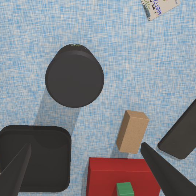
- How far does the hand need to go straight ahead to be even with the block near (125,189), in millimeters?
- 169mm
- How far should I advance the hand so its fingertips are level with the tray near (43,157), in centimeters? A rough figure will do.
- 23cm
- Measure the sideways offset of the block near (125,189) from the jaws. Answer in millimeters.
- 97mm to the right
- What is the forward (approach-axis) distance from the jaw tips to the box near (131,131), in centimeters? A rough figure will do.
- 19cm
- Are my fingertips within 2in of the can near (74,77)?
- nope
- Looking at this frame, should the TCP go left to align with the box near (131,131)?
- nope
